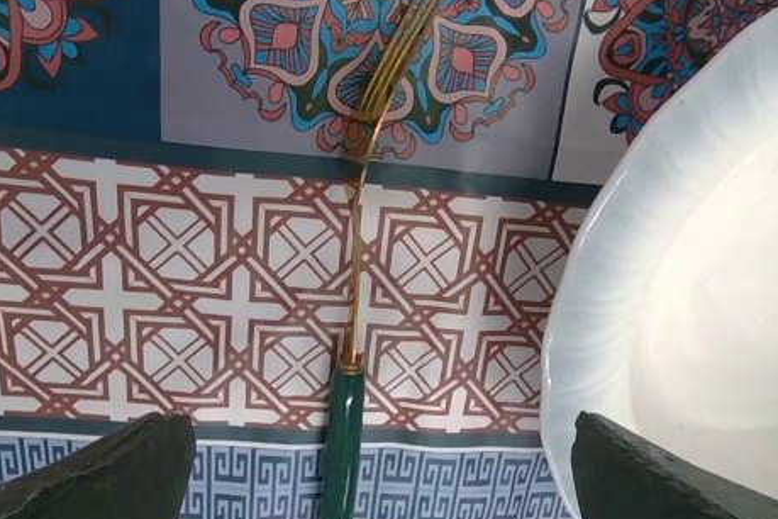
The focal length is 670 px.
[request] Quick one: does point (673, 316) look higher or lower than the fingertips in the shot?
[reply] Higher.
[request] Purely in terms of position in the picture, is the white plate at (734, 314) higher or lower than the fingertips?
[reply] Higher.
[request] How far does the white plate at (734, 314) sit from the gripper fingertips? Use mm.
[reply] 150 mm.
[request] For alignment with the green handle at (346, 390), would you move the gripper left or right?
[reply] left
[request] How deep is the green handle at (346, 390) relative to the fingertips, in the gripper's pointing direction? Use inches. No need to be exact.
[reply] Approx. 2 in.
